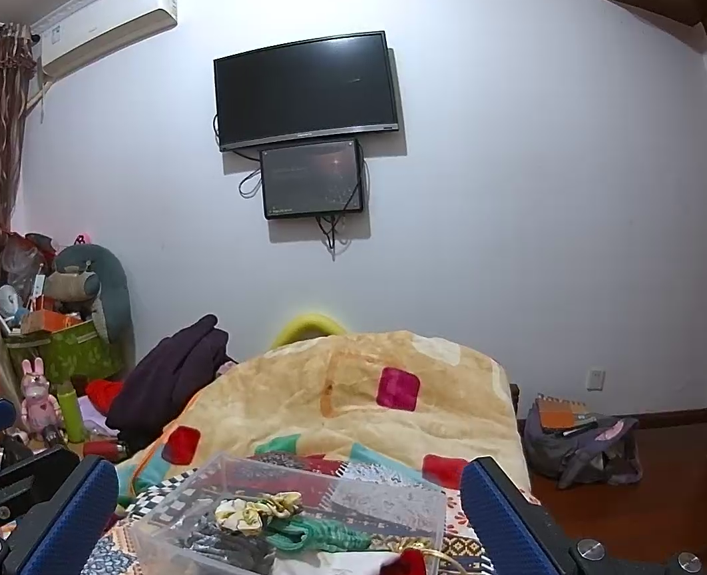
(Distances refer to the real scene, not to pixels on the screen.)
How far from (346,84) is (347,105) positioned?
9.2 centimetres

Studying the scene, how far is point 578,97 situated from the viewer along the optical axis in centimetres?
143.4

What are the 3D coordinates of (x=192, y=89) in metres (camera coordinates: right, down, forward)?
(-0.683, -0.927, 1.619)

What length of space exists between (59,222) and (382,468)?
6.932ft

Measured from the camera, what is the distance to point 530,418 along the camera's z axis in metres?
1.483

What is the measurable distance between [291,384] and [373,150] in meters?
1.065

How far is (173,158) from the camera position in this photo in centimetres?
167.8

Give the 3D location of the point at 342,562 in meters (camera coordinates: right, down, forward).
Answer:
(-0.001, 0.219, 0.278)

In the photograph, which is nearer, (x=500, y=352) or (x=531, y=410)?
(x=531, y=410)

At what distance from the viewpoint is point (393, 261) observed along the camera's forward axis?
1.643 meters

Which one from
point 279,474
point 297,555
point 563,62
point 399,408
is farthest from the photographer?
point 563,62

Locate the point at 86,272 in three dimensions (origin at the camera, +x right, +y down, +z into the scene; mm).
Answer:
(-1232, -110, 1636)

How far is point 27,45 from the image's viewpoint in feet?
5.002

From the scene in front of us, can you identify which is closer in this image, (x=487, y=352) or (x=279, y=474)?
(x=279, y=474)

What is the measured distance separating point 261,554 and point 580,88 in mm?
1909

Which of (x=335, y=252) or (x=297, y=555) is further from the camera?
(x=335, y=252)

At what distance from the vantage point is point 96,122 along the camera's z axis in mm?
1688

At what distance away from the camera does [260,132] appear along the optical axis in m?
1.543

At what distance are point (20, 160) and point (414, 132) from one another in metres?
2.137

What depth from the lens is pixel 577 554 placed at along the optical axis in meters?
0.068

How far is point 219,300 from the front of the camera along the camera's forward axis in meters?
1.756

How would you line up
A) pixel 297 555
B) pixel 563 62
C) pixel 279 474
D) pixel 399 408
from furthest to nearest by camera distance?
pixel 563 62 → pixel 399 408 → pixel 279 474 → pixel 297 555

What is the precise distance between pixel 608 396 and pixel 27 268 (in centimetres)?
288.8
